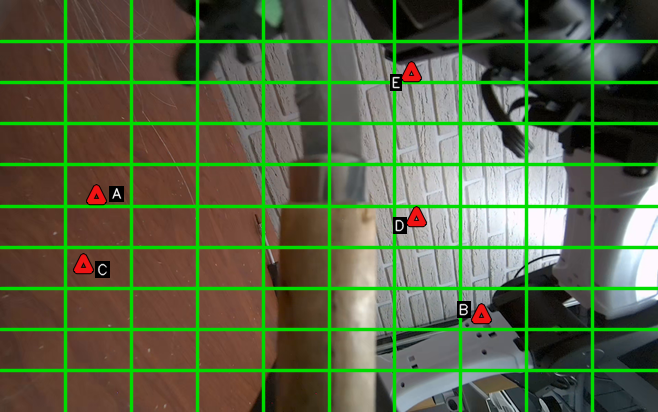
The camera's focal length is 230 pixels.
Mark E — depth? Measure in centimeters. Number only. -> 47.6
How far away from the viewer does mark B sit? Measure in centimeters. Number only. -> 30.1
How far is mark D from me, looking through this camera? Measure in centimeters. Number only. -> 58.2
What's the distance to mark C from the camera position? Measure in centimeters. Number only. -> 14.8
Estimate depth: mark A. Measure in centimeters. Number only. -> 16.7
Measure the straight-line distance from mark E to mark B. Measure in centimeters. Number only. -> 43.4
